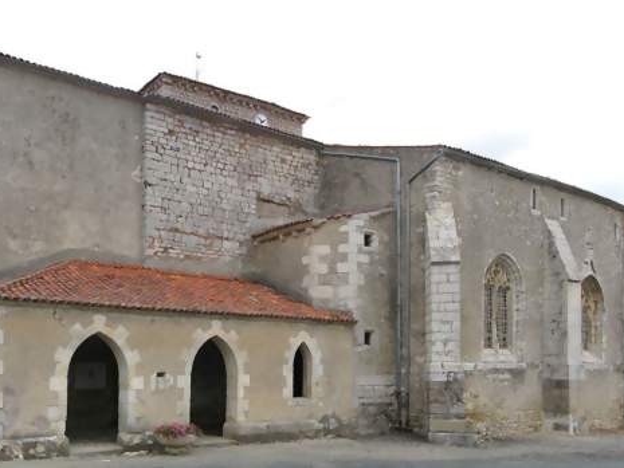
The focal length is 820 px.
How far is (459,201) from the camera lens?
21.7m

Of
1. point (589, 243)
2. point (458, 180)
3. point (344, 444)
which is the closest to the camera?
point (344, 444)

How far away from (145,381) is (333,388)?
5.15 metres

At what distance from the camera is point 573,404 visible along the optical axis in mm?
23215

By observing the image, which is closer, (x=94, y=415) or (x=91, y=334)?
(x=91, y=334)

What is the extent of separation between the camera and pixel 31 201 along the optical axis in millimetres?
17820

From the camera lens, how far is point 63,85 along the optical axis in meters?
18.7

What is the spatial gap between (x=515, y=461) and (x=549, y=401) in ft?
22.4

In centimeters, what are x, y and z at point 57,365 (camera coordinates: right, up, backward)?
(-470, -242, -1494)

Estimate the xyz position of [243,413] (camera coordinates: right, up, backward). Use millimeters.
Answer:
(-1478, -3882, -17672)

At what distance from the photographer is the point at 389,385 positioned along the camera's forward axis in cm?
2079

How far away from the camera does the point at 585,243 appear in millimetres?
26749

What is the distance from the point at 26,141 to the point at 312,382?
847 centimetres

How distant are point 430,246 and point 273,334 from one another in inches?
187

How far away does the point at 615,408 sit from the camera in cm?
2679

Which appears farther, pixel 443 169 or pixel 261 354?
pixel 443 169

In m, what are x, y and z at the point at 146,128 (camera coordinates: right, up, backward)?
(-4.07, 2.62, -20.10)

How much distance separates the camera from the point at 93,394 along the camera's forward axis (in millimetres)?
18867

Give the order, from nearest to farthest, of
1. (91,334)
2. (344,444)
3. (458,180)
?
(91,334) → (344,444) → (458,180)

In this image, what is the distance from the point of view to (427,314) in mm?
20560

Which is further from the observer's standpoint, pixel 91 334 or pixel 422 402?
pixel 422 402

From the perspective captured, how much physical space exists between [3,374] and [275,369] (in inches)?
246

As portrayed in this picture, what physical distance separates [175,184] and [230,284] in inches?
115
